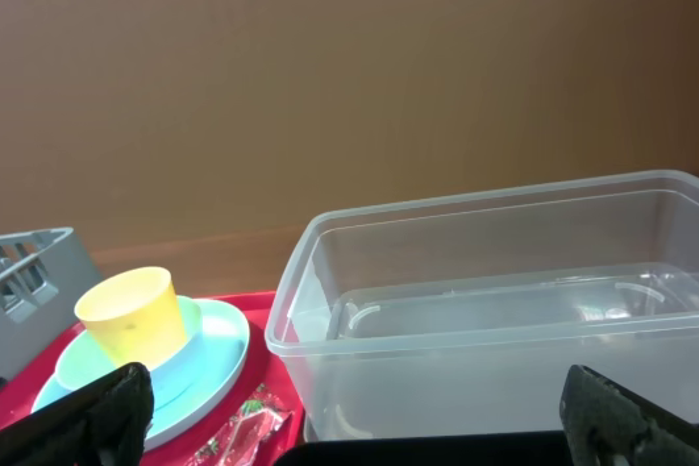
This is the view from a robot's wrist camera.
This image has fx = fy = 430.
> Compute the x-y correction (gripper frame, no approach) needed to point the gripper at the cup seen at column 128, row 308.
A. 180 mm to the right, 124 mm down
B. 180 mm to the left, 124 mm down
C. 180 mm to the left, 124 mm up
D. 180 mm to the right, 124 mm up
B
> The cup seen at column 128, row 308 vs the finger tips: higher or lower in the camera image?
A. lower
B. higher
B
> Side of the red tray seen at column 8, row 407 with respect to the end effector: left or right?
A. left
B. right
A
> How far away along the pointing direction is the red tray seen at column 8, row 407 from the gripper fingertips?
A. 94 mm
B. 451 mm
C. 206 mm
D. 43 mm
C
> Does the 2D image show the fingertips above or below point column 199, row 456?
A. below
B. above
B
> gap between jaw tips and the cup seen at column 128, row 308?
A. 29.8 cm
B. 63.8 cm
A
